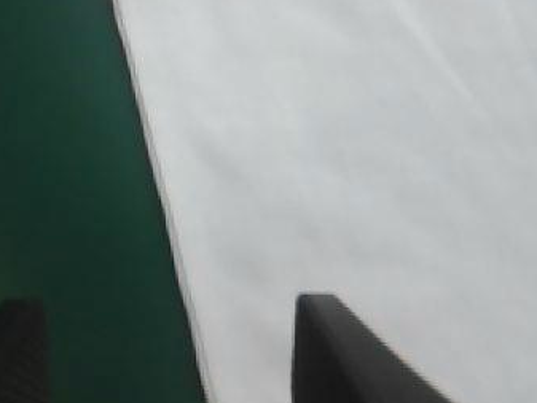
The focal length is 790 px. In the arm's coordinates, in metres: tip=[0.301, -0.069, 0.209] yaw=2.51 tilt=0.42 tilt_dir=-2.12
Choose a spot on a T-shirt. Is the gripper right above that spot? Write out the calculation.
T-shirt: pixel (424, 89)
Going straight down, the gripper lands at: (184, 271)
Gap right in the image ≈ 0.076 m
Gap up in the image ≈ 0.055 m
Image right, in the arm's axes = (cos(yaw), sin(yaw)) = (cos(2.51), sin(2.51)) = (-0.807, 0.590)
Image up, in the arm's axes = (-sin(yaw), cos(yaw)) = (-0.590, -0.807)
Move = gap right × image right + gap up × image up = 0.076 × (-0.807, 0.590) + 0.055 × (-0.590, -0.807) = (-0.094, 0.000) m
Goal = tip + move = (0.301, -0.069) + (-0.094, 0.000) = (0.207, -0.069) m
Distance to move = √((-0.094)² + 0.000²) = 0.094 m
Lined up (within 0.02 m)? 0.094 ≥ 0.02, so no
